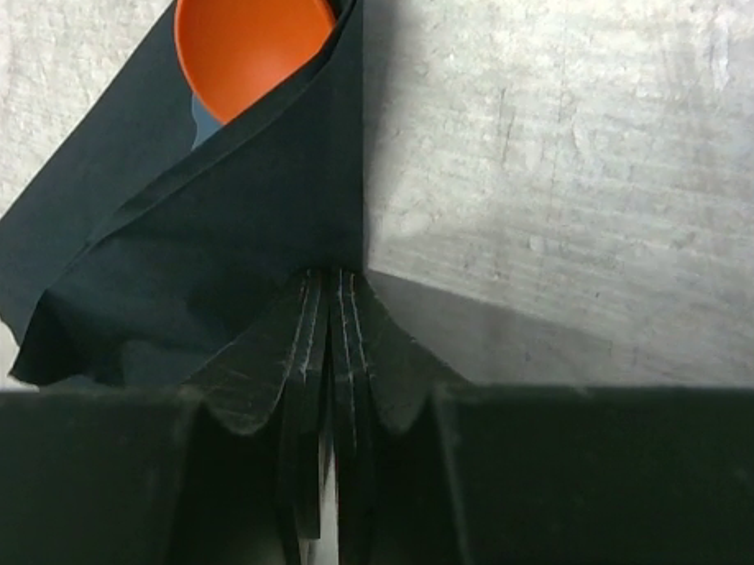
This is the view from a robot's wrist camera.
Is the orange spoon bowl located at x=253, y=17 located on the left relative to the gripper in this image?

yes

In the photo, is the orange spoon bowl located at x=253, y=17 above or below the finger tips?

above

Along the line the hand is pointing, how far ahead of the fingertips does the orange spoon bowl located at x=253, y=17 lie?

around 42 mm

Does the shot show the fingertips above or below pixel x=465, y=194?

below

